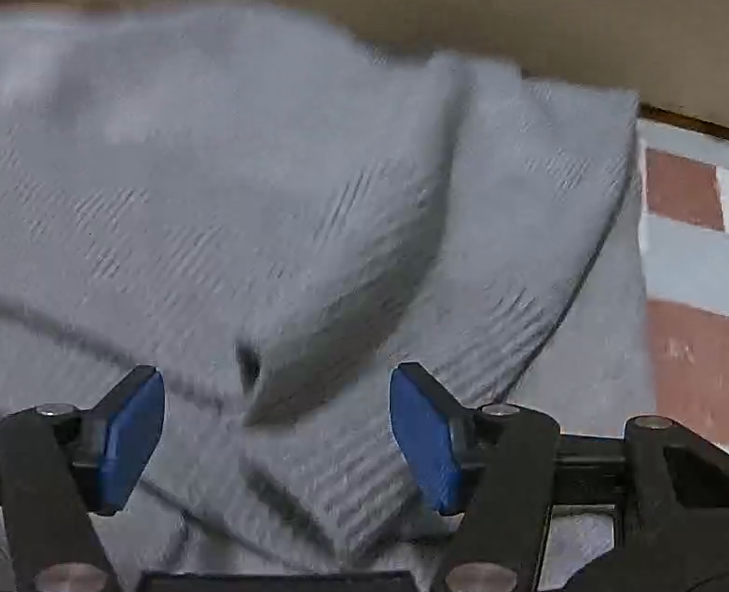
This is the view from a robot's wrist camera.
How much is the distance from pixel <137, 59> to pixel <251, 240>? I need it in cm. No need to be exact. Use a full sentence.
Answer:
Pixel <137, 59> and pixel <251, 240> sit about 14 cm from each other.
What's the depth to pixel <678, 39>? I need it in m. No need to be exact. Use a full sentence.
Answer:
The depth of pixel <678, 39> is 0.37 m.
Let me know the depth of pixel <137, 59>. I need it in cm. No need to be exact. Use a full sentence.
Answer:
The estimated depth of pixel <137, 59> from the camera is 34 cm.
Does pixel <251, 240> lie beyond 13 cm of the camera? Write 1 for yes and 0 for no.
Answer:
1
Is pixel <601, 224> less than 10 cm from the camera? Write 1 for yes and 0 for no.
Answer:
0
